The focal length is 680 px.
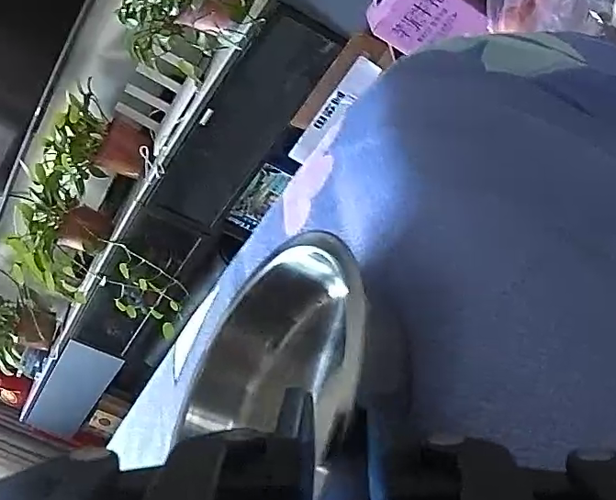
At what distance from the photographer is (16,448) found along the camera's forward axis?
91.37 inches

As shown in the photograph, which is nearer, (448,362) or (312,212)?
(448,362)

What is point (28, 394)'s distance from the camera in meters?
2.230

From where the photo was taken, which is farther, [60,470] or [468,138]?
[468,138]

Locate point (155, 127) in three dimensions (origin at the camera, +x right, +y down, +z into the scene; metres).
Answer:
(-0.373, -0.296, 1.616)

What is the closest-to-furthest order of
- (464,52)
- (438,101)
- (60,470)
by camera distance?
(60,470)
(438,101)
(464,52)

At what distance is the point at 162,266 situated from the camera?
5.758 feet

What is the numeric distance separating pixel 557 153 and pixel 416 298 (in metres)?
0.080

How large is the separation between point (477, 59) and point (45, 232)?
1.600 metres

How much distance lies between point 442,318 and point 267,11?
1212 millimetres

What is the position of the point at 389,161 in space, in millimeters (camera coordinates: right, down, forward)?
(26, -28, 215)

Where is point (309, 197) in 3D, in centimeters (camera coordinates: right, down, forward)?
(0.1, -2.1, 27.0)

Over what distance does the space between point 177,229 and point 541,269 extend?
1.587 metres

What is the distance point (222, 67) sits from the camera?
4.449 feet

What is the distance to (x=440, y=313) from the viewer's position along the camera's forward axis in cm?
15.9

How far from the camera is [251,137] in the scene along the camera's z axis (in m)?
1.513

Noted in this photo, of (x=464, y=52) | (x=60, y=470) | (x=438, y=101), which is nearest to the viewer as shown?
(x=60, y=470)

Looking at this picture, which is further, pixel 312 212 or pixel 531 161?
pixel 312 212

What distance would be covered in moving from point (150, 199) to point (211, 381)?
1467mm

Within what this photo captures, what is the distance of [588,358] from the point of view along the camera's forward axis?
0.134 m

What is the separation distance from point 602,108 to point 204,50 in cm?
128.3

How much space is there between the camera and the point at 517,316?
0.146m

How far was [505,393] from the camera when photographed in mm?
134
